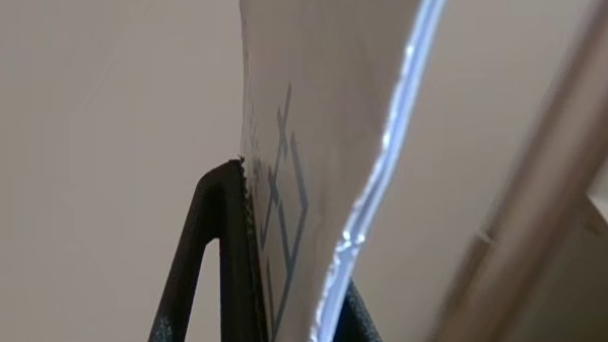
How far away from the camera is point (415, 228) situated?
29.35 inches

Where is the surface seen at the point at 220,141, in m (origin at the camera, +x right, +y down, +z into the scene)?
(-0.076, -0.026, 0.588)

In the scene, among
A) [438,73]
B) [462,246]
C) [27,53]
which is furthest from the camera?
[462,246]

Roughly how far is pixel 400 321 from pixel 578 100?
1.144 ft

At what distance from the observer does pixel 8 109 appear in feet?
1.647

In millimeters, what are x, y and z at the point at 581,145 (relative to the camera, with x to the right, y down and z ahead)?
(264, -23, 694)

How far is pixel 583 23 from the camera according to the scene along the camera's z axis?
0.621 meters

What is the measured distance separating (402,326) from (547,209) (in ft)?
0.785

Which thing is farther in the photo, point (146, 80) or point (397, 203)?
point (397, 203)

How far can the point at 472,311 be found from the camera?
2.794ft

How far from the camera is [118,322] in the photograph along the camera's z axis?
698mm

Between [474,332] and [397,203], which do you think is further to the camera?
[474,332]

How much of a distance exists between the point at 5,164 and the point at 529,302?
0.623 meters

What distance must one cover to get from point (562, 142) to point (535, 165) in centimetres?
3.5

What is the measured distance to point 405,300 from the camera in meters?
0.832

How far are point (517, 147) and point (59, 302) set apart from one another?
496 mm

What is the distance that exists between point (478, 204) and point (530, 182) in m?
0.056

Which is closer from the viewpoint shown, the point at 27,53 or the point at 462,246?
the point at 27,53

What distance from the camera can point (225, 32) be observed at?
1.719ft

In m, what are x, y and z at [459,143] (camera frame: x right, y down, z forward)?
(0.148, -0.025, 0.679)

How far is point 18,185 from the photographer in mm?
549

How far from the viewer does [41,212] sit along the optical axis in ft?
1.880

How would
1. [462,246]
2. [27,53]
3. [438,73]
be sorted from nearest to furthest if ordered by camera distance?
[27,53]
[438,73]
[462,246]
